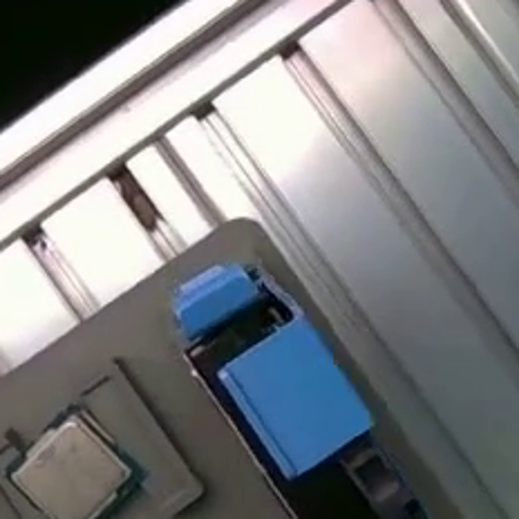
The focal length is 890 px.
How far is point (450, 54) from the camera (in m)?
0.332
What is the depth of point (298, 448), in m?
0.172
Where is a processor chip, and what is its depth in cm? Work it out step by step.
Location: (74, 475)
Edge pixels: (38, 437), (109, 509)
Size in pixels = √((109 - 38)² + (509 - 437)²) = 101 px
Physical size ≈ 3.5 cm
Distance from the camera = focal length × physical size / size in pixels = 890 × 3.5 / 101 = 30.8 cm
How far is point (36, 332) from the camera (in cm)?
33.2
